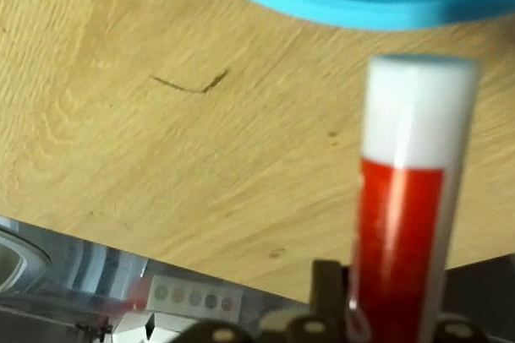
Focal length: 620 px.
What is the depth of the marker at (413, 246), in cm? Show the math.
True size ≈ 1.7 cm
Endpoints: (356, 240), (447, 251)
Size in the image = √((447 − 356)² + (251 − 240)²) = 92 px
Distance = focal length × true size / size in the image = 620 × 1.7 / 92 = 11.5 cm
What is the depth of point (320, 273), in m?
0.158
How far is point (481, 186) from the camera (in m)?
0.338
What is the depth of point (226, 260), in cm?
52.9
